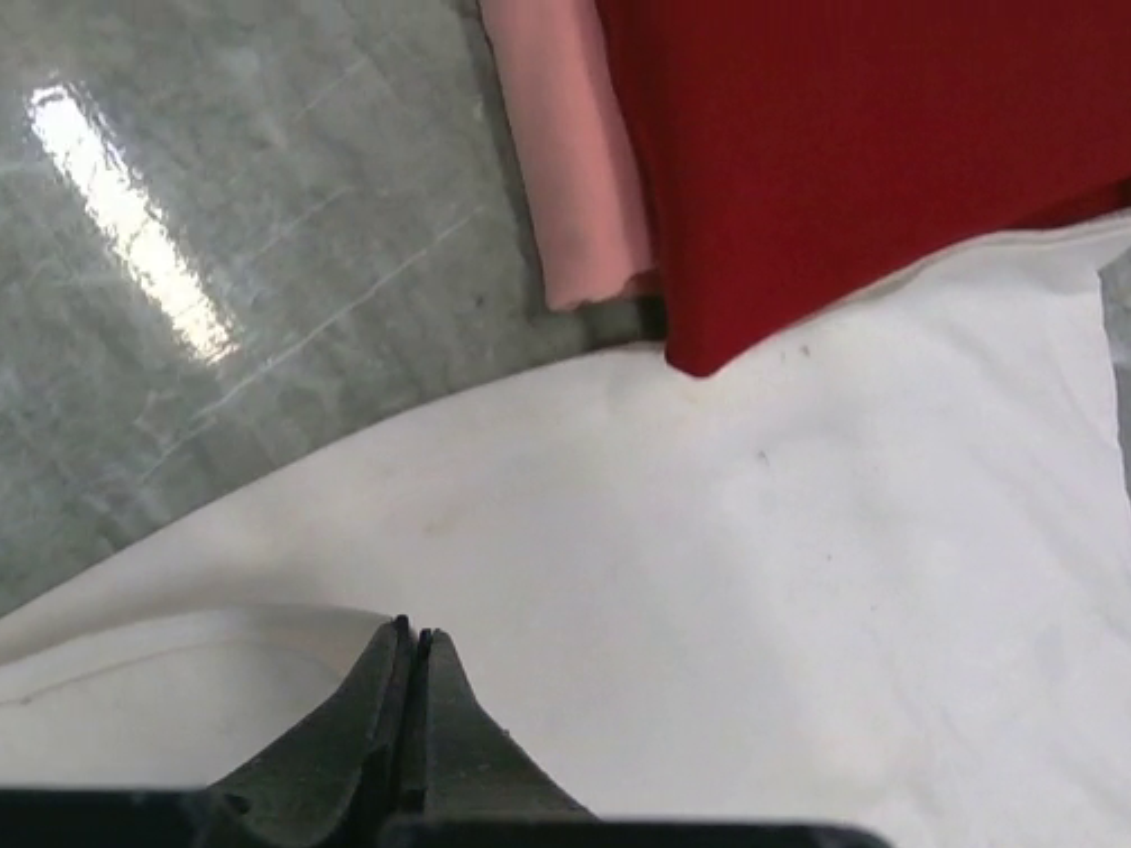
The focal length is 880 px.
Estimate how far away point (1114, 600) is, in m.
0.348
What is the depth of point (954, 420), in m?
0.295
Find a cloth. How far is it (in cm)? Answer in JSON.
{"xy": [571, 135], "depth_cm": 19.8}
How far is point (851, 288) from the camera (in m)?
0.216
